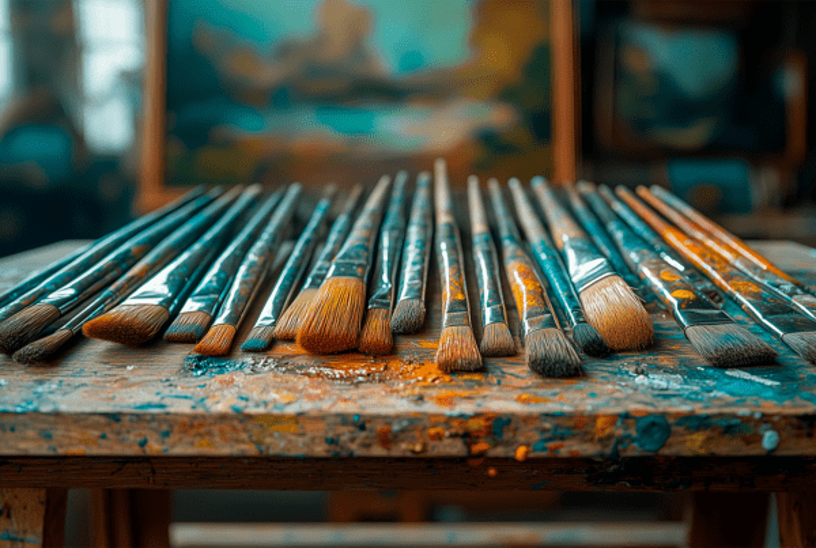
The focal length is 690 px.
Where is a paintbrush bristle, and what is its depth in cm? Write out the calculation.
Pixel: (128, 324)
Edge pixels: (82, 331), (169, 317)
Size in pixels = √((169 - 82)² + (331 - 317)²) = 88 px
Physical size ≈ 4.1 cm
Depth = focal length · physical size / size in pixels = 690 · 4.1 / 88 = 32.1 cm
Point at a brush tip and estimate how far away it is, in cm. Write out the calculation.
Pixel: (551, 354)
Edge pixels: (525, 337), (580, 373)
Size in pixels = √((580 - 525)² + (373 - 337)²) = 66 px
Physical size ≈ 2.8 cm
Depth = focal length · physical size / size in pixels = 690 · 2.8 / 66 = 29.3 cm
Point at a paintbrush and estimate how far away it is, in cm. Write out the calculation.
Pixel: (453, 284)
Edge pixels: (439, 159), (461, 369)
Size in pixels = √((461 - 439)² + (369 - 159)²) = 211 px
Physical size ≈ 10.6 cm
Depth = focal length · physical size / size in pixels = 690 · 10.6 / 211 = 34.7 cm
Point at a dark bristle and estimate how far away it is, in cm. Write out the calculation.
Pixel: (729, 346)
Edge pixels: (686, 335), (775, 356)
Size in pixels = √((775 - 686)² + (356 - 335)²) = 91 px
Physical size ≈ 4.0 cm
Depth = focal length · physical size / size in pixels = 690 · 4.0 / 91 = 30.3 cm
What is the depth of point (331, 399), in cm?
28.6
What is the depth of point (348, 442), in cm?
28.0
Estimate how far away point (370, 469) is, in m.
0.298
